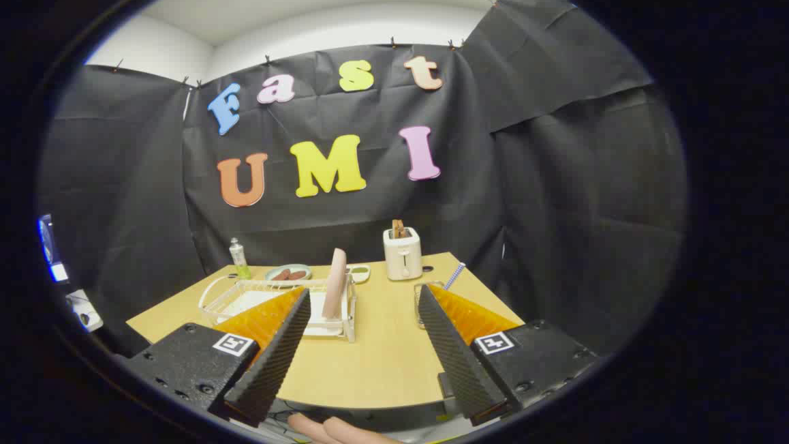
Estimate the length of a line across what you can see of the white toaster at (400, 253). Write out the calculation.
Actual size ≈ 11.9 cm
Edge pixels: (385, 256), (420, 251)
Size in the image = √((420 - 385)² + (256 - 251)²) = 35 px
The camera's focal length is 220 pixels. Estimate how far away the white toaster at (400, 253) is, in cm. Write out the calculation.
Depth = focal length × actual size / size in the image = 220 × 11.9 / 35 = 74.8 cm
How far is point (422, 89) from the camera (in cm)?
102.5
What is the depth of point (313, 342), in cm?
39.0
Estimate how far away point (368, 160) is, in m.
1.045
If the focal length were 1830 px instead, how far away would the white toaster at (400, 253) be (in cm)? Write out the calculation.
Depth = focal length × actual size / size in the image = 1830 × 11.9 / 35 = 622.2 cm
